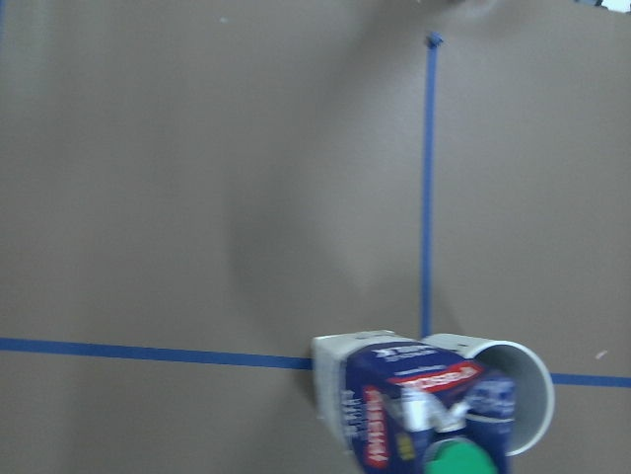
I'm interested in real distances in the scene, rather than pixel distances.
From pixel (538, 282) to pixel (467, 56) it is 9 inches.
Along the camera's viewing axis, pixel (475, 137) is 18 inches out.
The z-distance from the camera to pixel (49, 405) is 15 inches.
Along the camera's viewing axis, pixel (538, 282) is 18 inches out.
Relative to the camera, pixel (494, 79) sits at a depth of 19 inches.
